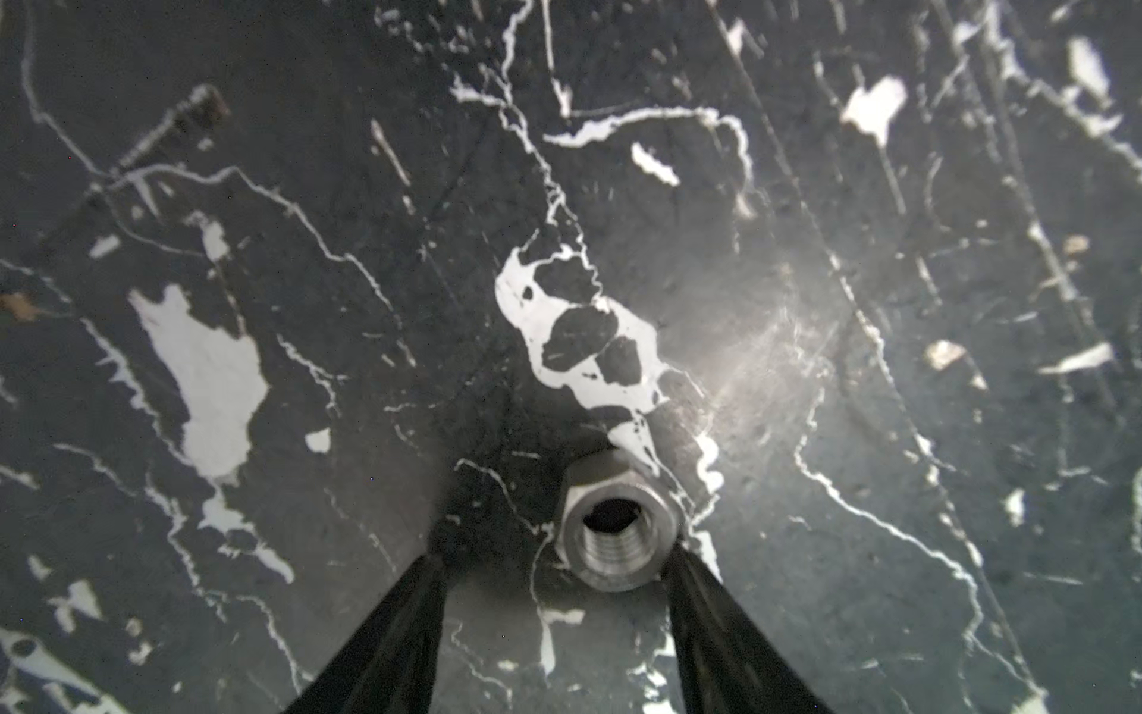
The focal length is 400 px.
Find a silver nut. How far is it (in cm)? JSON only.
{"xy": [620, 511], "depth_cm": 9.1}
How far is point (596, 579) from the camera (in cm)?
8.4
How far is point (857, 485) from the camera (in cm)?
9.1
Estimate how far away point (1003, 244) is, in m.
0.080
